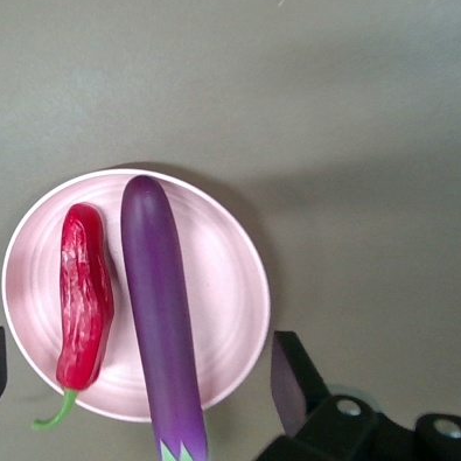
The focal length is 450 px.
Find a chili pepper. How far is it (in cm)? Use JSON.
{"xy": [84, 299], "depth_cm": 31.6}
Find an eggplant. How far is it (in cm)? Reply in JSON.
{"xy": [162, 322], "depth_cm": 30.2}
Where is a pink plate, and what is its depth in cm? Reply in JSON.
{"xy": [229, 287], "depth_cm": 33.3}
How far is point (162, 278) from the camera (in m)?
0.30
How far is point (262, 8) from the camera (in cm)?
29.9
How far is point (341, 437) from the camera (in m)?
0.09
